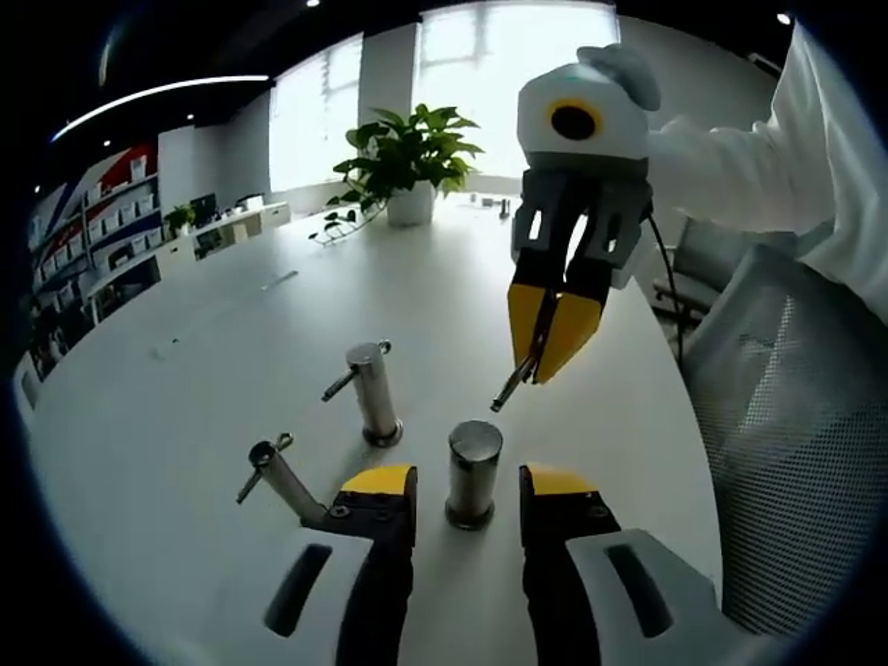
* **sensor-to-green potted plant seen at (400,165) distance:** 64 centimetres
